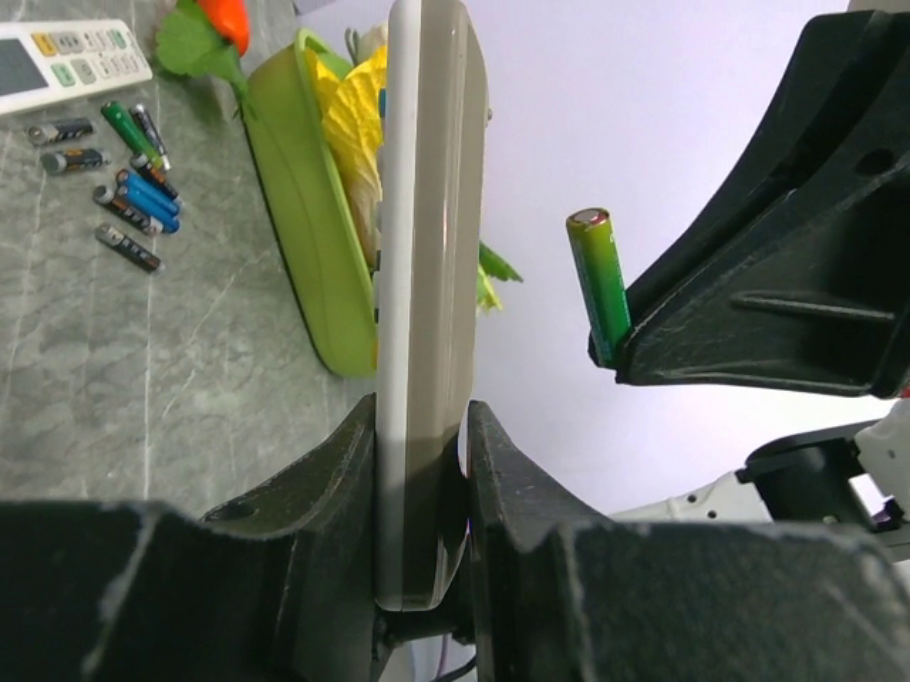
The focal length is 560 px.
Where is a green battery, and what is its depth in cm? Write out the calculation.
Location: (589, 228)
Edge pixels: (582, 291), (623, 281)
Size in the image = sqrt((623 - 582)**2 + (291 - 281)**2) = 42 px
Actual size ~ 1.0 cm
Distance = focal length * actual size / size in the image = 560 * 1.0 / 42 = 13.3 cm
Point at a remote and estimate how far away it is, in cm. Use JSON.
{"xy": [54, 63], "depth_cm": 27.3}
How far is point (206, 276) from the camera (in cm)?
39.2
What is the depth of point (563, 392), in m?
0.771
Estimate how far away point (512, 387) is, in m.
0.781
